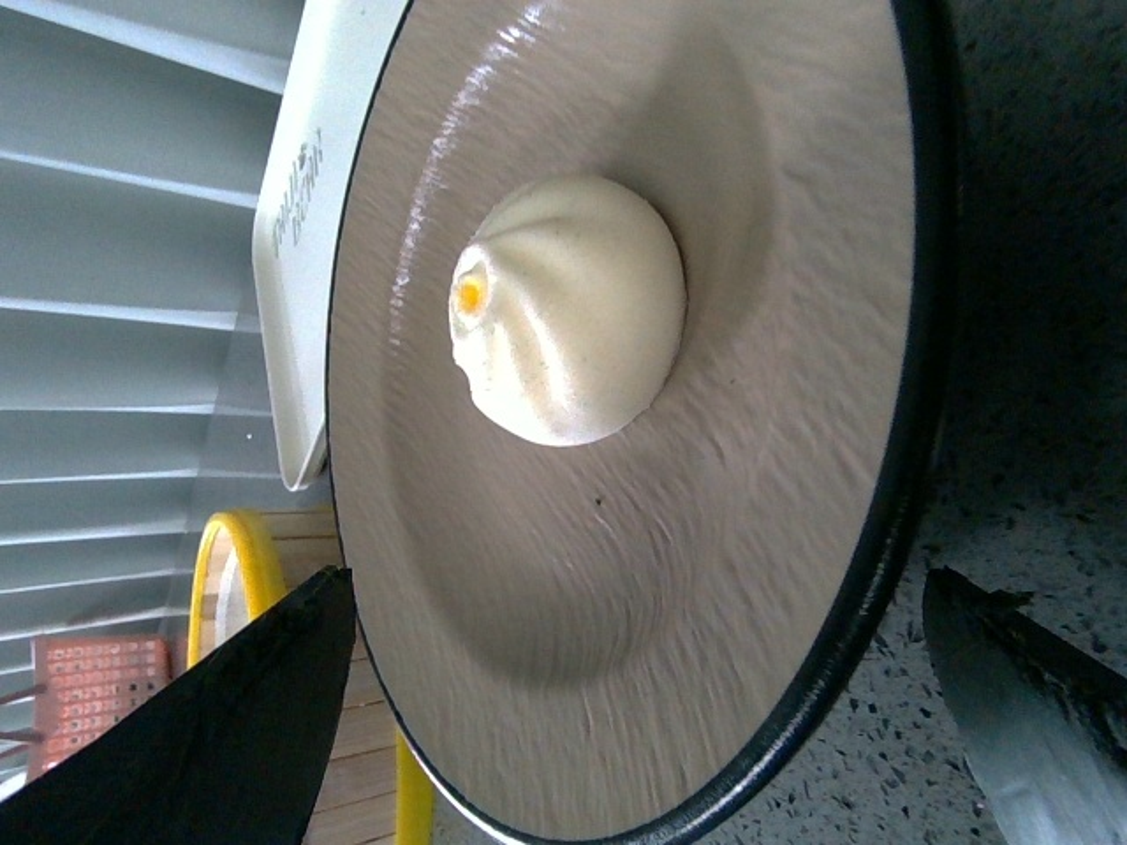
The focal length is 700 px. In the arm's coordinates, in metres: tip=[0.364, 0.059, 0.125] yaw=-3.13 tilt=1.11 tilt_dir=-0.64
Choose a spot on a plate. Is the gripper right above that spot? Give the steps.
Plate: pixel (740, 530)
Going straight down, the gripper lands at: (717, 578)
Gap right in the picture ≈ 0.002 m
Gap up in the picture ≈ 0.007 m
Picture right, in the arm's axes = (cos(yaw), sin(yaw)) = (cos(-3.13), sin(-3.13)) = (-1.000, -0.012)
Picture up, in the arm's axes = (-sin(yaw), cos(yaw)) = (0.012, -1.000)
Move = gap right × picture right + gap up × picture up = 0.002 × (-1.000, -0.012) + 0.007 × (0.012, -1.000) = (-0.002, -0.007) m
New position = tip + move = (0.364, 0.059) + (-0.002, -0.007) = (0.362, 0.052) m
Length of the move = √((-0.002)² + (-0.007)²) = 0.007 m
Lined up (within 0.02 m)? 0.007 < 0.02, so yes
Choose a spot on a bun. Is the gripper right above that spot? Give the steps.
Bun: pixel (567, 312)
Going straight down, the gripper lands at: (717, 578)
Gap right in the picture ≈ -0.029 m
Gap up in the picture ≈ 0.045 m
Picture right, in the arm's axes = (cos(yaw), sin(yaw)) = (cos(-3.13), sin(-3.13)) = (-1.000, -0.012)
Picture up, in the arm's axes = (-sin(yaw), cos(yaw)) = (0.012, -1.000)
Move = gap right × picture right + gap up × picture up = -0.029 × (-1.000, -0.012) + 0.045 × (0.012, -1.000) = (0.030, -0.045) m
New position = tip + move = (0.364, 0.059) + (0.030, -0.045) = (0.394, 0.014) m
Length of the move = √(0.030² + (-0.045)²) = 0.054 m
Lined up (within 0.02 m)? 0.054 ≥ 0.02, so no
